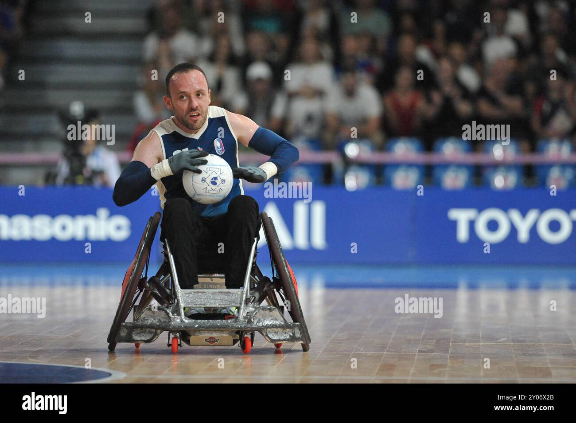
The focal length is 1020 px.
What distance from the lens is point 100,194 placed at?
13.8 m

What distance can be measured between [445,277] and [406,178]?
210 cm

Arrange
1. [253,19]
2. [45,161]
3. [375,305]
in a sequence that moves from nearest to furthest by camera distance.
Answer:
[375,305], [45,161], [253,19]

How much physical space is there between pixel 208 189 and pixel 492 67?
9726 millimetres

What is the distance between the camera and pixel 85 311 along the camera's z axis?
9.33m

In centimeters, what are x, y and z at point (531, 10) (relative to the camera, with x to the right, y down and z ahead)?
(396, -327, 1661)

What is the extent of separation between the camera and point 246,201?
6734 mm

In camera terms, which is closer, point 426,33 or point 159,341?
point 159,341

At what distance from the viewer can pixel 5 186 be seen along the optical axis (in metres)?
13.8

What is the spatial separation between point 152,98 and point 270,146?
8.94 metres

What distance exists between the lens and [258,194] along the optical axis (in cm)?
1369

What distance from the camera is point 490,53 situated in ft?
51.7

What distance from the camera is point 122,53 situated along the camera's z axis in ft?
60.8

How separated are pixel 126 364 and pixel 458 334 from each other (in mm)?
2788

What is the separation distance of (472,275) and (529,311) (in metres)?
3.58

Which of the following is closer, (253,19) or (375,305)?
(375,305)

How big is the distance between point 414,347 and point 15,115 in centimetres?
1226

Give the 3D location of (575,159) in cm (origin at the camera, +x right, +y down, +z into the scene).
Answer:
(383, -69, 1360)

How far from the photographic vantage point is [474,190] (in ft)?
45.0

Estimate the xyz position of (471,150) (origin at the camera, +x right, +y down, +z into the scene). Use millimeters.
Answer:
(2596, -861, 14422)

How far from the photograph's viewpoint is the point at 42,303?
9.91 m
